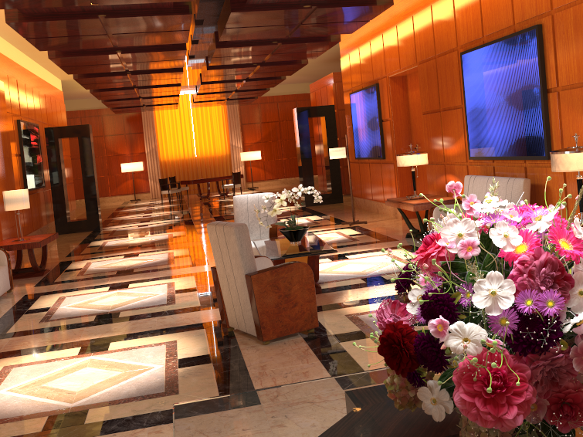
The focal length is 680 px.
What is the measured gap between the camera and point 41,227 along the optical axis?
15586 mm

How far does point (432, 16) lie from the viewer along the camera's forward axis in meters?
9.95

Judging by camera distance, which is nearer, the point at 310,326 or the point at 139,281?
the point at 310,326

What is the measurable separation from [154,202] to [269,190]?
4.19m

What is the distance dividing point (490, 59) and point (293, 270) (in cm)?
435

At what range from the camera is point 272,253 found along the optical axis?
681 centimetres

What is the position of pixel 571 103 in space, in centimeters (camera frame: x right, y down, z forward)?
(283, -117, 673)

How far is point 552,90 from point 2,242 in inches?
306

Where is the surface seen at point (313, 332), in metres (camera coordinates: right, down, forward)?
(0.19, 0.92, 5.64)

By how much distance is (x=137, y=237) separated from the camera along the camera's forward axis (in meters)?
14.0

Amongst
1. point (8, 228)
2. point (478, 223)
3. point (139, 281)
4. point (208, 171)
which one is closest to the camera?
point (478, 223)

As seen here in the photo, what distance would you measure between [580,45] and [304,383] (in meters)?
5.49

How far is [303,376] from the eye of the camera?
15.1 ft

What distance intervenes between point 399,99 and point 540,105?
5.30 meters

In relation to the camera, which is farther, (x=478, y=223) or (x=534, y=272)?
(x=478, y=223)

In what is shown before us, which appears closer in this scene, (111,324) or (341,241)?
(111,324)

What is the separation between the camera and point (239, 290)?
18.1 ft

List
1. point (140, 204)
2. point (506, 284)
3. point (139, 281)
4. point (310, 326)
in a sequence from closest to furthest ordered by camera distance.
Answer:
1. point (506, 284)
2. point (310, 326)
3. point (139, 281)
4. point (140, 204)

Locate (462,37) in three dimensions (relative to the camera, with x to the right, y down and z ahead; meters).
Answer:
(2.31, -2.44, 8.99)

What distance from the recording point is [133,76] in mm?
14112

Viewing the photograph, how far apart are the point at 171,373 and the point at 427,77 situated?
6.99 m

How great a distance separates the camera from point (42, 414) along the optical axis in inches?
175

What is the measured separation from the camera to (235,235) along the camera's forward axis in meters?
5.32
